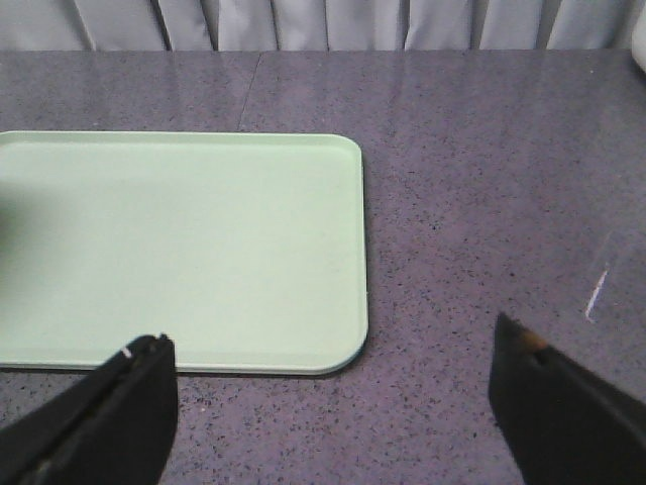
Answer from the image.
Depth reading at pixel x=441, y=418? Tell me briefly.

The depth is 279 mm.

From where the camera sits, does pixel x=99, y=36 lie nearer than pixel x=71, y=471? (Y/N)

N

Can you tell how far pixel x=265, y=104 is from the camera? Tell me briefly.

About 558 mm.

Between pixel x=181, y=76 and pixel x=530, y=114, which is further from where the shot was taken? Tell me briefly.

Pixel x=181, y=76 is the farther one.

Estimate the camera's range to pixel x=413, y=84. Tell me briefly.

I'd estimate 588 mm.

